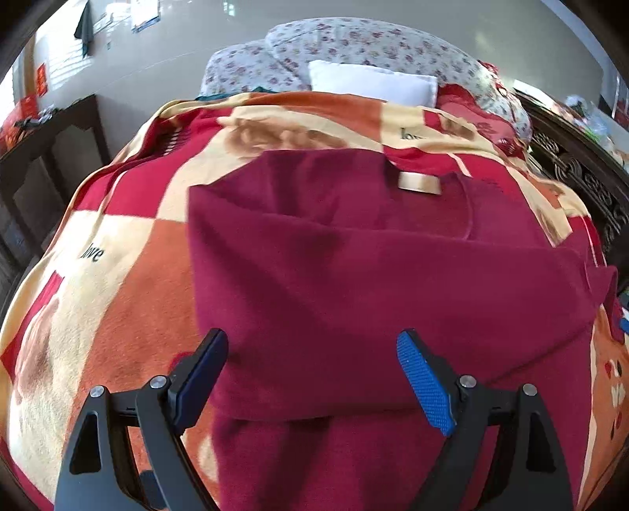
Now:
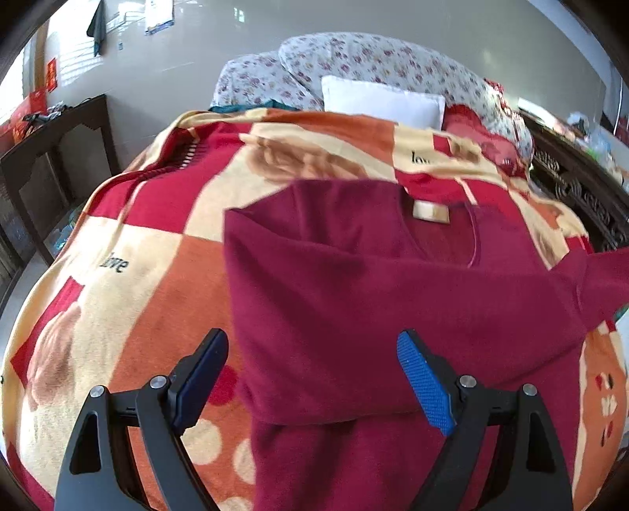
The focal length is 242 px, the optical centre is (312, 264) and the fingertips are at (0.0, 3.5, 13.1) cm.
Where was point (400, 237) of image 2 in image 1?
[384, 209]
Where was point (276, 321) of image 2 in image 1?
[244, 303]
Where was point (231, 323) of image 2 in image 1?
[194, 306]
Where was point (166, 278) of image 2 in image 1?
[137, 263]
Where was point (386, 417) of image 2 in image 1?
[369, 412]
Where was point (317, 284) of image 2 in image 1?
[288, 261]
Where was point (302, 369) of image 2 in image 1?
[269, 356]
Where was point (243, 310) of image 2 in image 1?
[206, 291]
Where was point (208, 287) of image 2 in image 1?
[178, 270]
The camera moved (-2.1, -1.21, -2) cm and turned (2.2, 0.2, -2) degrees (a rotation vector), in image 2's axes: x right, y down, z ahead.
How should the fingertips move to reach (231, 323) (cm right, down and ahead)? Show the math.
Same point in image 1: (194, 306)
Lens distortion: too large to triangulate
Estimated depth ≈ 18.3 cm
Right of the camera ≈ -6.5 cm
Down from the camera ≈ 4.7 cm
From the fingertips = (right, down, depth) - fingertips = (-6.5, 4.7, 18.3) - (0.0, 3.5, 13.1) = (-6.5, 1.2, 5.2) cm
Would the fingertips close on that exact spot? no
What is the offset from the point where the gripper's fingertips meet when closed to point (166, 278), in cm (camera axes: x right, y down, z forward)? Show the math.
Same point in image 1: (137, 263)
Lens distortion: too large to triangulate
Estimated depth ≈ 19.5 cm
Right of the camera ≈ -13.6 cm
Down from the camera ≈ 1.2 cm
From the fingertips = (right, down, depth) - fingertips = (-13.6, 1.2, 19.5) - (0.0, 3.5, 13.1) = (-13.6, -2.3, 6.4) cm
Would the fingertips close on that exact spot? no
